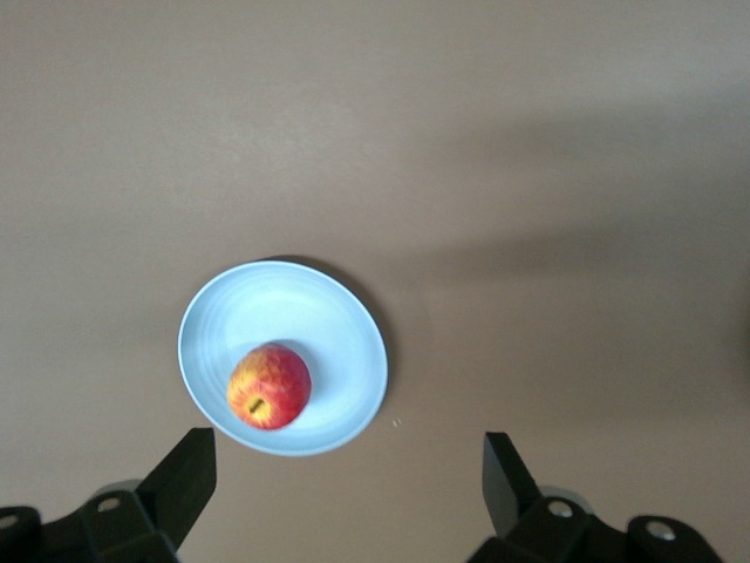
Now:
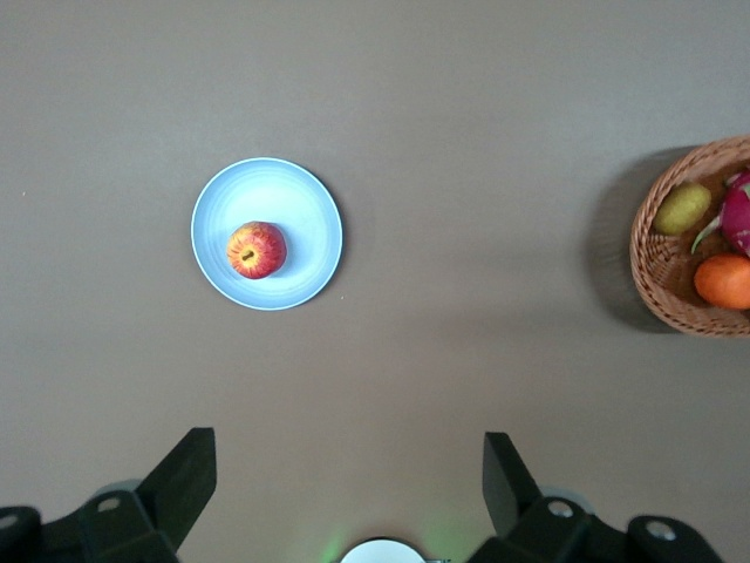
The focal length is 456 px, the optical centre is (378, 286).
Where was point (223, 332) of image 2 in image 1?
[246, 471]
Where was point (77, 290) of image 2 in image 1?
[62, 432]
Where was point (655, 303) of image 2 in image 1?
out of view
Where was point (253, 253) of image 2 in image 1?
[264, 403]
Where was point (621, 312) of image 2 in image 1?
out of view
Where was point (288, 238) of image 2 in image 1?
[312, 360]
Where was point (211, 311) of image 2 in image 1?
[227, 447]
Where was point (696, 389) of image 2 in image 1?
out of view
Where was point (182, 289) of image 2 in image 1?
[186, 424]
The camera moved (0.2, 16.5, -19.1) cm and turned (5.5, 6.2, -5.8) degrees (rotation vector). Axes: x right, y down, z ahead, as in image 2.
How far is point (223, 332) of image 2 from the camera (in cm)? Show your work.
Match in image 1: (246, 471)
Lens distortion: small
With the camera's turn undone = (246, 471) rotated by (-5.5, -6.2, 5.8) degrees = (161, 515)
Shift in y = 515 - 332 = 183 px
Pixels from centre = 515 - 286 = 229 px
Depth = (focal length · move down - pixels from centre · move ahead) / shift = (456 · 16.5 - 229 · (-19.1)) / 183 = (7524 - (-4373.9)) / 183 = 11897.9 / 183 = 65.0 cm
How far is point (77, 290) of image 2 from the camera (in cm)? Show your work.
Match in image 1: (62, 432)
Lens distortion: small
With the camera's turn undone = (62, 432) rotated by (-5.5, -6.2, 5.8) degrees = (-48, 458)
Shift in y = 458 - 290 = 168 px
Pixels from centre = 458 - 286 = 172 px
Depth = (focal length · move down - pixels from centre · move ahead) / shift = (456 · 16.5 - 172 · (-19.1)) / 168 = (7524 - (-3285.2)) / 168 = 10809.2 / 168 = 64.3 cm
